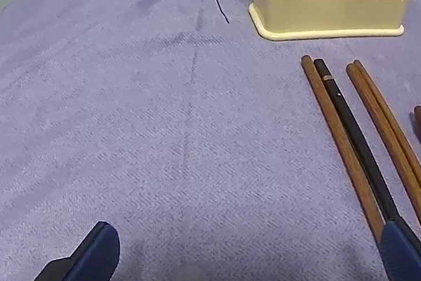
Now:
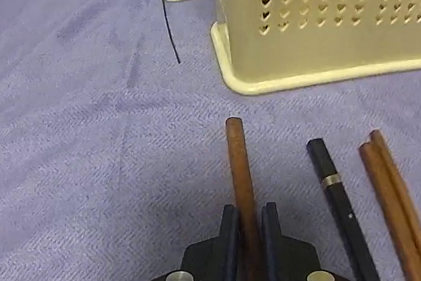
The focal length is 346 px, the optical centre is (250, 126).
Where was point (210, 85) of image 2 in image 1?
[250, 35]
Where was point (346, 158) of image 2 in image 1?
[338, 72]
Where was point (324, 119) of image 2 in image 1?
[323, 54]
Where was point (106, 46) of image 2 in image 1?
[175, 13]
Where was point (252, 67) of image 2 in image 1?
[277, 24]
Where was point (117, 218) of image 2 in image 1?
[191, 94]
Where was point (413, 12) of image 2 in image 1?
out of view
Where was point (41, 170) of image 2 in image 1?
[133, 72]
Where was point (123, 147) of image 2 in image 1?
[193, 61]
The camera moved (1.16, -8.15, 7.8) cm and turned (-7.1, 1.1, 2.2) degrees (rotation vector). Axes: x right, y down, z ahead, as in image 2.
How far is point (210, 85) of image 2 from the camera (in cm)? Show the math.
Same point in image 1: (250, 35)
Lens distortion: small
Without the rotation = (250, 35) rotated by (7.1, -1.1, -2.2) degrees = (239, -12)
Disparity in y = -12 − 85 = -97 px
Pixels from centre = -12 − 126 = -138 px
Depth = (focal length × move down − pixels from centre × move ahead) / disparity = (346 × (-8.15) − (-138) × 7.8) / (-97) = (-2819.9 − (-1076.4)) / (-97) = -1743.5 / (-97) = 18.0 cm
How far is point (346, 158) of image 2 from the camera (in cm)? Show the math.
Same point in image 1: (338, 72)
Lens distortion: small
Without the rotation = (338, 72) rotated by (7.1, -1.1, -2.2) degrees = (330, 24)
Disparity in y = 24 − 158 = -134 px
Pixels from centre = 24 − 126 = -102 px
Depth = (focal length × move down − pixels from centre × move ahead) / disparity = (346 × (-8.15) − (-102) × 7.8) / (-134) = (-2819.9 − (-795.6)) / (-134) = -2024.3 / (-134) = 15.1 cm
